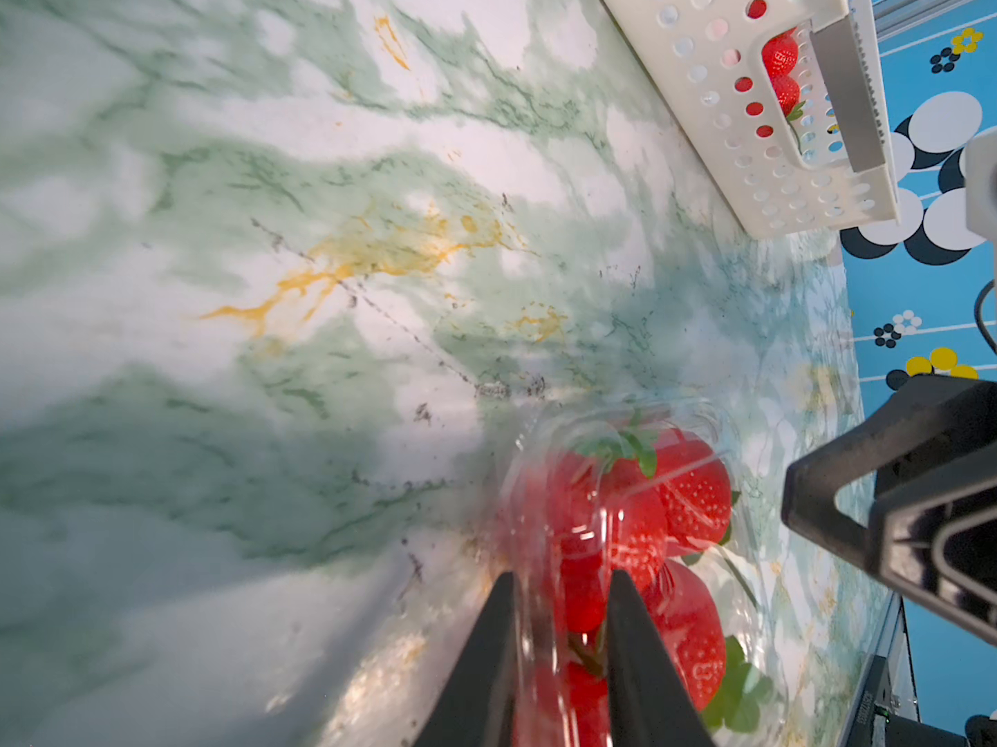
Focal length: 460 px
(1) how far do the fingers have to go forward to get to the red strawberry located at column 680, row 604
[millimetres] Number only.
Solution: 19
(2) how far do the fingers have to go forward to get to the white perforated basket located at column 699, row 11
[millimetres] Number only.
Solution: 166
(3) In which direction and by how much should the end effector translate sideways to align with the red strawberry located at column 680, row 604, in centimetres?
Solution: right 3.5
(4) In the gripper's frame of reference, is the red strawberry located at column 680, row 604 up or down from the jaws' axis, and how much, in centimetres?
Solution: down 3.0
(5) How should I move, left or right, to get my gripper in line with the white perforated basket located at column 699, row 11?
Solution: right
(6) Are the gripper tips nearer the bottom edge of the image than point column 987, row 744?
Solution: no
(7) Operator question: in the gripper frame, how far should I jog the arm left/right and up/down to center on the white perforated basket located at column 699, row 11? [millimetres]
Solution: right 60, up 113
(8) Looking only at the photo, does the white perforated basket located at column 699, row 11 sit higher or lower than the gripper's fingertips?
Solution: higher
